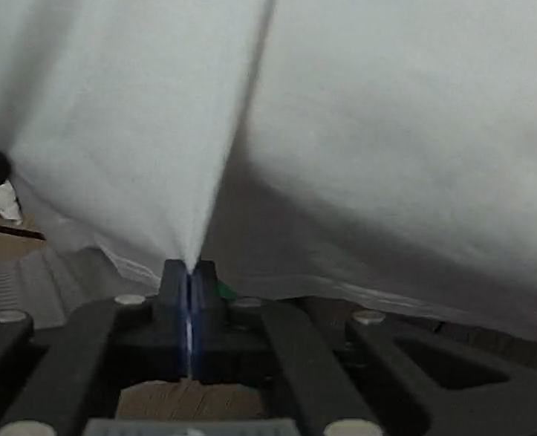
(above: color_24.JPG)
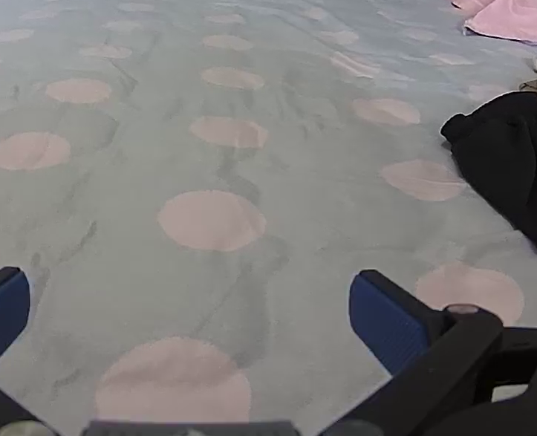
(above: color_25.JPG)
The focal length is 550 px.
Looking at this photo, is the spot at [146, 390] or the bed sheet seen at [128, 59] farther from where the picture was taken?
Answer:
the bed sheet seen at [128, 59]
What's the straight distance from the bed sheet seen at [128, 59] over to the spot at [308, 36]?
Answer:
28.2 cm
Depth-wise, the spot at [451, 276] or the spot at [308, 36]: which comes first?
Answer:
the spot at [451, 276]
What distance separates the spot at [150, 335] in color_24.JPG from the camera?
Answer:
9.3 cm
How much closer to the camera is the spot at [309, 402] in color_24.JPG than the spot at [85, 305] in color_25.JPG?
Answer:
22.8 cm
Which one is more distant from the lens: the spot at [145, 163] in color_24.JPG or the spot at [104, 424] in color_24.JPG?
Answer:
the spot at [145, 163] in color_24.JPG
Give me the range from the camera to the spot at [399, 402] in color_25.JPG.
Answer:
6.9 cm
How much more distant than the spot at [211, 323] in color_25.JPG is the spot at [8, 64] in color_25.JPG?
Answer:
32.9 cm
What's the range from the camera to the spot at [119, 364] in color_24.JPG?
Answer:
8.9 cm
